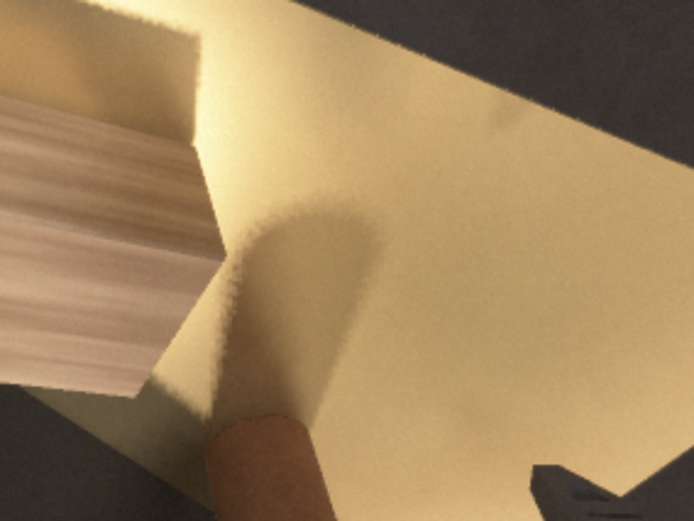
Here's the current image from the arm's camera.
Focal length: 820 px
> hey which is further back, the spot at (467, 272) or the spot at (507, 512)
A. the spot at (507, 512)
B. the spot at (467, 272)
A
> Need depth of the spot at (338, 52) from the camera.
A. 6.8 cm
B. 3.6 cm
C. 1.9 cm
D. 12.7 cm
D
> Estimate the distance between the camera and the spot at (189, 475).
A. 20.8 cm
B. 12.6 cm
C. 7.6 cm
A
> camera to the spot at (213, 319) distance pls
A. 16.6 cm
B. 35.9 cm
A
> Camera-to-spot at (343, 13) range?
A. 116.1 cm
B. 66.8 cm
C. 38.4 cm
A
> The spot at (497, 250) closer than 10 cm to the lens?
A. No
B. Yes
A
